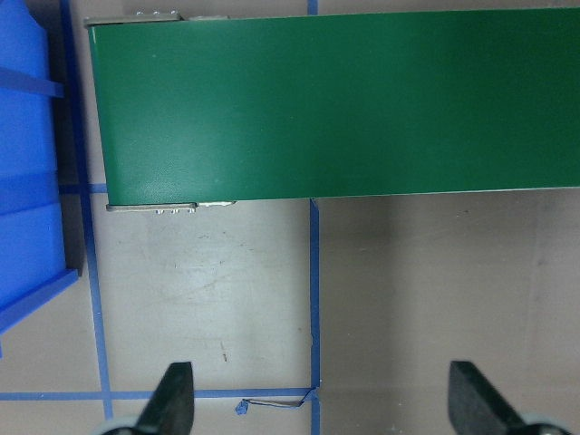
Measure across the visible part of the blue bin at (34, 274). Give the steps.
Real size ≈ 25.9 cm
Opposite edges: (38, 26), (38, 307)
Size in the image = 307 - 26 = 281 px
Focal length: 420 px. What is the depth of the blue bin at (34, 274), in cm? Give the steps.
Distance = focal length · real size / size in the image = 420 · 25.9 / 281 = 38.7 cm
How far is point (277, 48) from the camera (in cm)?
34.9
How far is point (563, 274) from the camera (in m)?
0.46
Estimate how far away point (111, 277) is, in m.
0.46
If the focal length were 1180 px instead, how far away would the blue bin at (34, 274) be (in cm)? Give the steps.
Distance = focal length · real size / size in the image = 1180 · 25.9 / 281 = 108.8 cm
